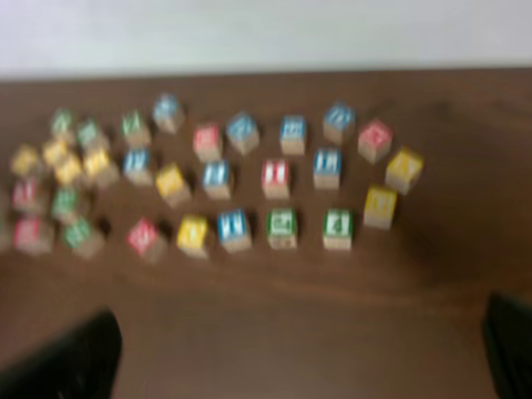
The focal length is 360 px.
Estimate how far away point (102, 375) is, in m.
0.09
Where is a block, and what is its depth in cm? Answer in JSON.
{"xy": [377, 134], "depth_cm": 43.9}
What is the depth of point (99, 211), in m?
0.48
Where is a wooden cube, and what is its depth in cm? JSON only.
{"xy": [379, 206], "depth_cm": 39.1}
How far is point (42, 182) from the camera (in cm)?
51.7
